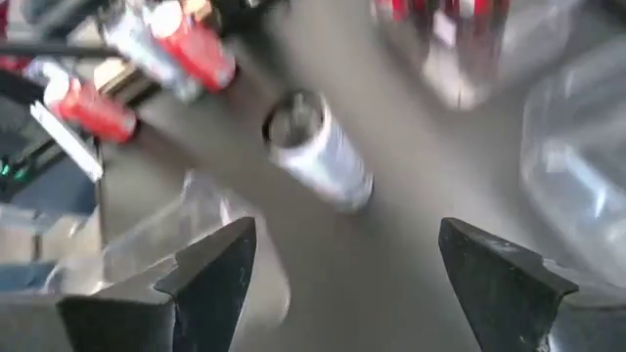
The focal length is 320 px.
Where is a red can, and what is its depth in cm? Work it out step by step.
Position in the image: (190, 40)
Endpoints: (178, 59), (208, 29)
Span in pixels = √((208 - 178)² + (59 - 29)²) = 42 px
Physical span ≈ 6.1 cm
Distance from the camera = focal length · physical span / span in pixels = 320 · 6.1 / 42 = 46.5 cm
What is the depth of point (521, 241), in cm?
29.5
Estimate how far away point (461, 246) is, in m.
0.091
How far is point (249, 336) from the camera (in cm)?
36.3
